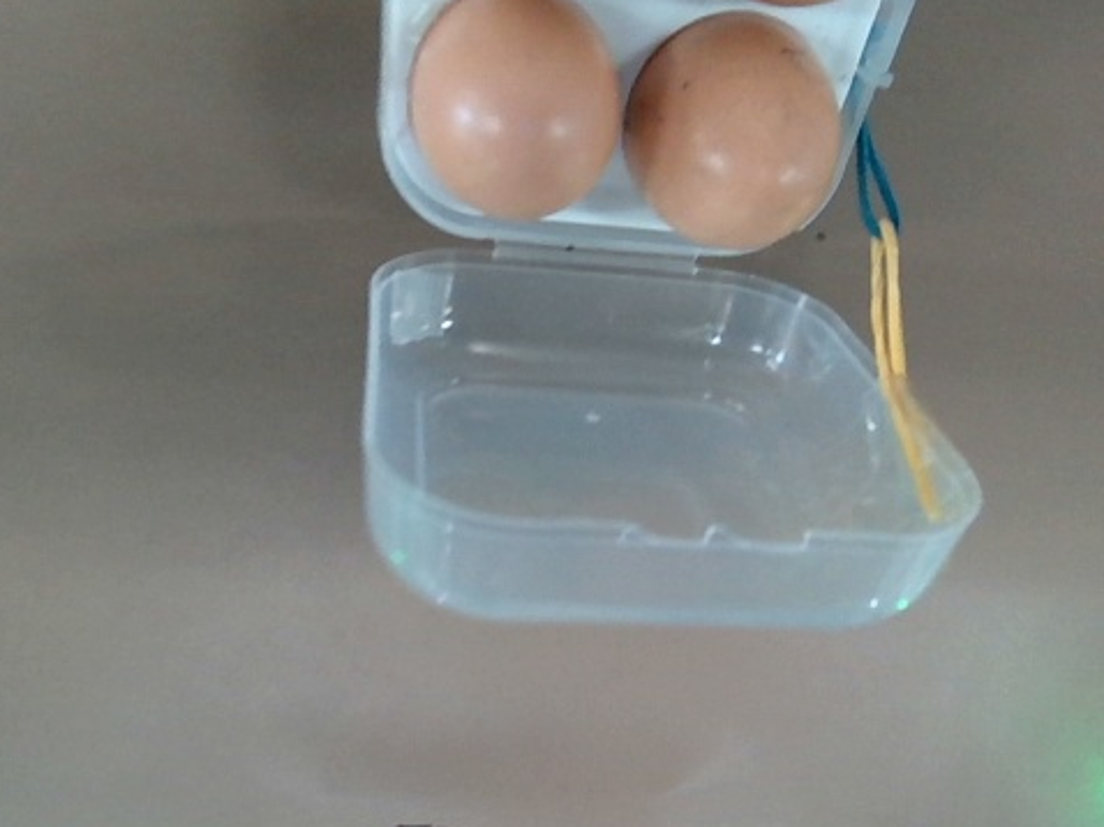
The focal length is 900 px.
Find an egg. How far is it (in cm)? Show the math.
Pixel: (516, 93)
Endpoints: (409, 100), (620, 100)
Apparent size = 620 − 409 = 211 px
Physical size ≈ 4.2 cm
Depth = focal length × physical size / apparent size = 900 × 4.2 / 211 = 17.9 cm
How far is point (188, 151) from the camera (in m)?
0.22
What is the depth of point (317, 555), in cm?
32.0
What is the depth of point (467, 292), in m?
0.22
